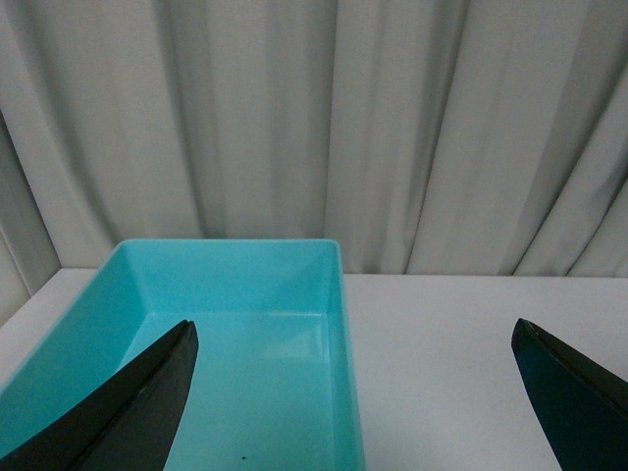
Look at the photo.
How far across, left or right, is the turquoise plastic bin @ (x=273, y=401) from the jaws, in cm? Around 5 cm left.
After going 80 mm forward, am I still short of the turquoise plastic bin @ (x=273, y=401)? Yes
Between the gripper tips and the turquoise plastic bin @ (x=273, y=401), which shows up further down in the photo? In the photo, the turquoise plastic bin @ (x=273, y=401) appears further down.
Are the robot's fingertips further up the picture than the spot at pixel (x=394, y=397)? Yes.
